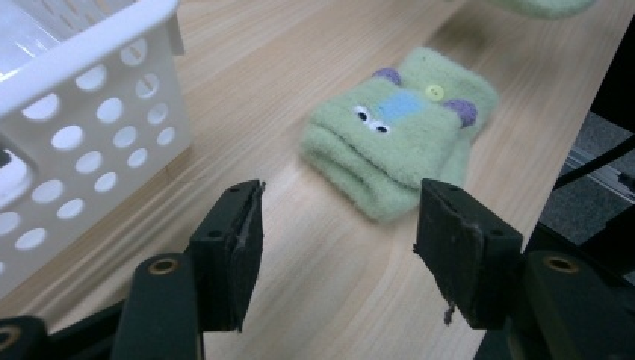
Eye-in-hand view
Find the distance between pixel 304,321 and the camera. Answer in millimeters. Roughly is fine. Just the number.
132

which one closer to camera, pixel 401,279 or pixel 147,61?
pixel 147,61

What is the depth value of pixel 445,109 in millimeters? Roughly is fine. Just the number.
169

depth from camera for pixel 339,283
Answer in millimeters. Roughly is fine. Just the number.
141

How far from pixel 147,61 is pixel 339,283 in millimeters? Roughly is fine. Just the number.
112

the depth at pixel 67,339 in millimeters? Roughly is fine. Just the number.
58

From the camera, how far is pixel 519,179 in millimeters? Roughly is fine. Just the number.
185

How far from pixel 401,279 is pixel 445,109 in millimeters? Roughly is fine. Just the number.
88

